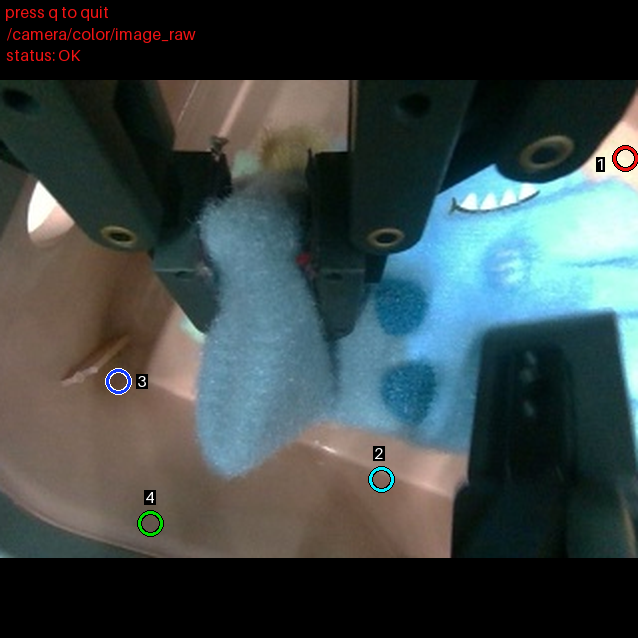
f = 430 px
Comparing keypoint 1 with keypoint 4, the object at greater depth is keypoint 1.
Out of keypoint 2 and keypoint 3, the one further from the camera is keypoint 2.
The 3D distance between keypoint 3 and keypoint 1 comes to 8.4 inches.
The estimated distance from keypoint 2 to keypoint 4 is 4.3 inches.
